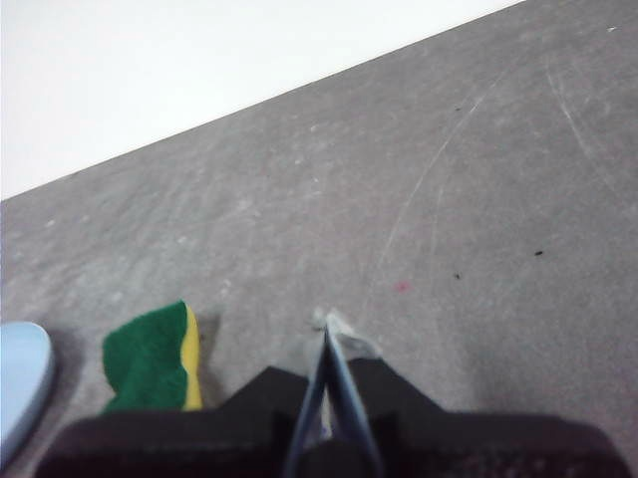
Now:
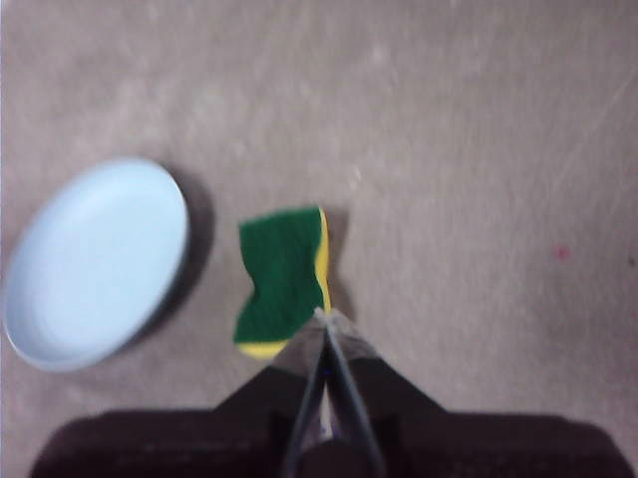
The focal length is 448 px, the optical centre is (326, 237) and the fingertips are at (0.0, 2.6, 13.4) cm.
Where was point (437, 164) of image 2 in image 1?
[295, 258]
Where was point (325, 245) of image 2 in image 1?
[193, 336]
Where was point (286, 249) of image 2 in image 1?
[149, 342]
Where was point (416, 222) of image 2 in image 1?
[280, 302]
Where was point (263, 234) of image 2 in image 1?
[125, 335]
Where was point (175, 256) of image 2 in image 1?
[33, 389]
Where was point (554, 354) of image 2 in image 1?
[415, 364]
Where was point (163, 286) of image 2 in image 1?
[18, 417]
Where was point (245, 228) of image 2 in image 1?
[108, 338]
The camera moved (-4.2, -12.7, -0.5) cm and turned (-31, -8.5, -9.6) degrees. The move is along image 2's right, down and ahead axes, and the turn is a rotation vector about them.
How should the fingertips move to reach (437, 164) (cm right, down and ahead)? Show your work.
In image 1: (295, 258)
Lens distortion: small
Without the rotation = (295, 258) rotated by (31, 8.5, 9.6) degrees = (383, -4)
Disparity in y = -4 − 164 = -168 px
Pixels from centre = -4 − 237 = -241 px
Depth = (focal length × move down − pixels from centre × move ahead) / disparity = (448 × (-12.7) − (-241) × (-0.5)) / (-168) = (-5689.6 − 120.5) / (-168) = -5810.1 / (-168) = 34.6 cm
Right of the camera = (x − centre x) × depth / focal length = (437 − 326) × 34.6 / 448 = 8.6 cm
Down from the camera = (y − centre y) × depth / focal length = (164 − 237) × 34.6 / 448 = -5.6 cm
From the fingertips = (right, down, depth) − fingertips = (8.6, -5.6, 34.6) − (0.0, 2.6, 13.4) = (8.6, -8.2, 21.2) cm
Between the fingers? no
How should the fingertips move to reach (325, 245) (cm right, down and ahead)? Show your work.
In image 1: (193, 336)
Lens distortion: small
Without the rotation = (193, 336) rotated by (31, 8.5, 9.6) degrees = (266, 69)
Disparity in y = 69 − 245 = -176 px
Pixels from centre = 69 − 237 = -168 px
Depth = (focal length × move down − pixels from centre × move ahead) / disparity = (448 × (-12.7) − (-168) × (-0.5)) / (-176) = (-5689.6 − 84) / (-176) = -5773.6 / (-176) = 32.8 cm
Right of the camera = (x − centre x) × depth / focal length = (325 − 326) × 32.8 / 448 = -0.1 cm
Down from the camera = (y − centre y) × depth / focal length = (245 − 237) × 32.8 / 448 = 0.6 cm
From the fingertips = (right, down, depth) − fingertips = (-0.1, 0.6, 32.8) − (0.0, 2.6, 13.4) = (-0.1, -2.0, 19.4) cm
Between the fingers? no
